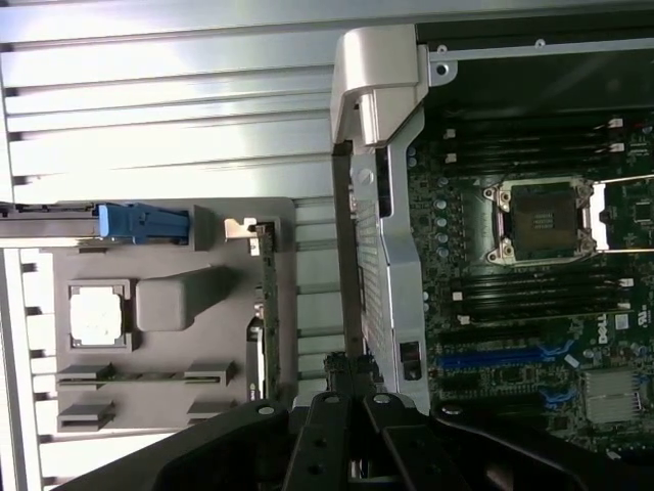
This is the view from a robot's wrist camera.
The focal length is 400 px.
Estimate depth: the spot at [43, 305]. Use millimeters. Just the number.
368
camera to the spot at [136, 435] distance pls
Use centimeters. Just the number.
37.2
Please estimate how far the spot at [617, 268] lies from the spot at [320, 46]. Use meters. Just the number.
0.331
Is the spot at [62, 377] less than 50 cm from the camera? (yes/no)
Yes.
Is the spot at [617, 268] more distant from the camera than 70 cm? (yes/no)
No.
